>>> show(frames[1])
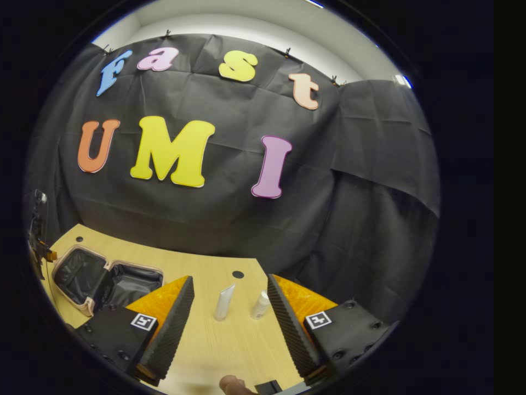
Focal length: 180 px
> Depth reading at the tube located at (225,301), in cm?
~40.3 centimetres
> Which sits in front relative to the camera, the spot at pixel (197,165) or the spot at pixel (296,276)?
the spot at pixel (197,165)
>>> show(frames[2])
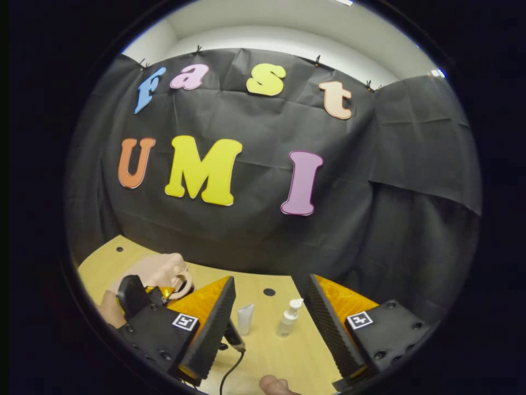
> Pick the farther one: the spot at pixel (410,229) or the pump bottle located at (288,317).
the spot at pixel (410,229)
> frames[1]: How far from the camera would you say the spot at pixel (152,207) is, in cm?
~69.7 centimetres
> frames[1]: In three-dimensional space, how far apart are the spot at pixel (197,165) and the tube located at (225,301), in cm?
~60.0 centimetres
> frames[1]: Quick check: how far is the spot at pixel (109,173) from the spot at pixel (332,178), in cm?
~119.3 centimetres
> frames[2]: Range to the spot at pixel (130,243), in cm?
~80.8 centimetres
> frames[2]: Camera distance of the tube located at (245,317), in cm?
~37.1 centimetres
